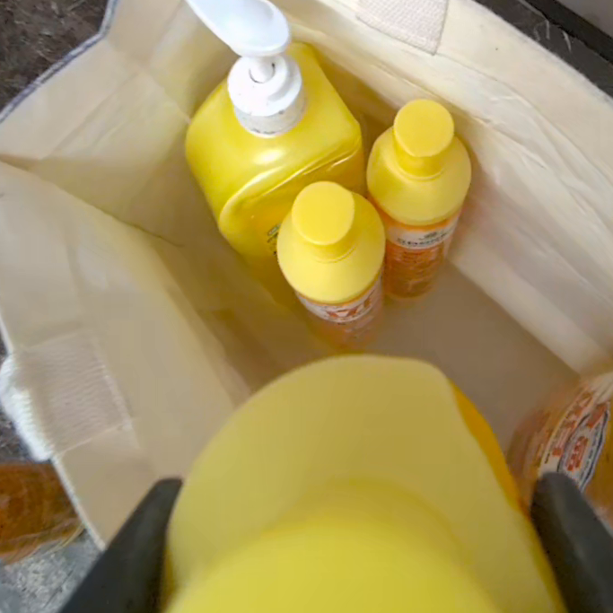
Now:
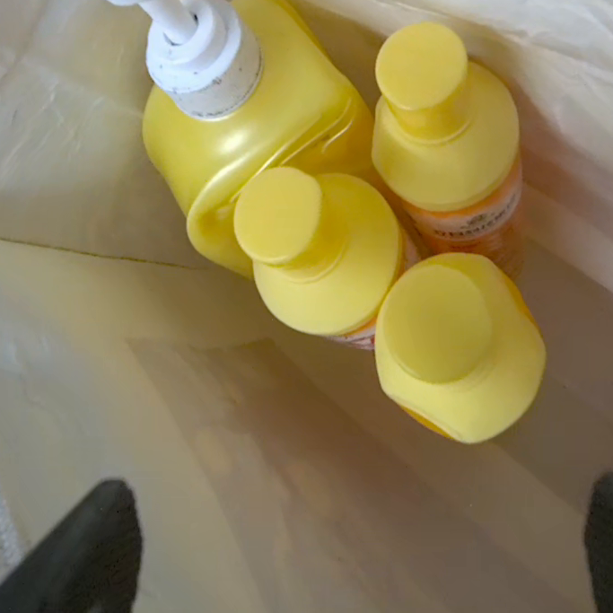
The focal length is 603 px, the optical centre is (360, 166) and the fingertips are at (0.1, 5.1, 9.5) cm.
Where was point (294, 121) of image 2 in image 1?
[322, 147]
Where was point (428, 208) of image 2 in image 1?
[403, 222]
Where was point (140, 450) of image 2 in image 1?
[184, 364]
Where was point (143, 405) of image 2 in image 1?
[183, 334]
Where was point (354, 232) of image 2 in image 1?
[361, 231]
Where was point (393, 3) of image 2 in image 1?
[403, 80]
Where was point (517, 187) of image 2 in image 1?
[457, 216]
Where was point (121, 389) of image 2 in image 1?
[170, 320]
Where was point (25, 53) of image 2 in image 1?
[142, 66]
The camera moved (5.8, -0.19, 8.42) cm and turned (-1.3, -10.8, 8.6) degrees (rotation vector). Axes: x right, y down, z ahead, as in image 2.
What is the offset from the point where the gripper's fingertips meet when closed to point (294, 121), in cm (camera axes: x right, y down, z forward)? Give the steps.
In image 1: (322, 147)
Lens distortion: small
With the camera's turn undone = (322, 147) rotated by (1.3, 10.8, -8.6) degrees = (432, 131)
Parallax in x = 432 - 294 = 138 px
Pixels from centre = 432 - 360 = 72 px
Depth = (focal length * move right - pixels from centre * move ahead) / parallax = (603 * 5.8 - 72 * 8.42) / 138 = (3497.4 - 606.24) / 138 = 2891.16 / 138 = 21.0 cm
Right of the camera = (x - centre x) * depth / focal length = (294 - 360) * 21.0 / 603 = -2.3 cm
Down from the camera = (y - centre y) * depth / focal length = (121 - 166) * 21.0 / 603 = -1.6 cm
From the fingertips = (right, down, depth) - fingertips = (-2.3, -1.6, 21.0) - (0.1, 5.1, 9.5) = (-2.4, -6.7, 11.5) cm
Between the fingers? no
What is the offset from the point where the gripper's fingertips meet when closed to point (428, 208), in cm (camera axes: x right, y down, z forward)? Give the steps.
In image 1: (403, 222)
Lens distortion: small
With the camera's turn undone = (403, 222) rotated by (1.3, 10.8, -8.6) degrees = (527, 194)
Parallax in x = 527 - 428 = 99 px
Pixels from centre = 527 - 360 = 167 px
Depth = (focal length * move right - pixels from centre * move ahead) / parallax = (603 * 5.8 - 167 * 8.42) / 99 = (3497.4 - 1406.14) / 99 = 2091.26 / 99 = 21.1 cm
Right of the camera = (x - centre x) * depth / focal length = (428 - 360) * 21.1 / 603 = 2.4 cm
Down from the camera = (y - centre y) * depth / focal length = (208 - 166) * 21.1 / 603 = 1.5 cm
From the fingertips = (right, down, depth) - fingertips = (2.4, 1.5, 21.1) - (0.1, 5.1, 9.5) = (2.3, -3.6, 11.6) cm
Between the fingers? no
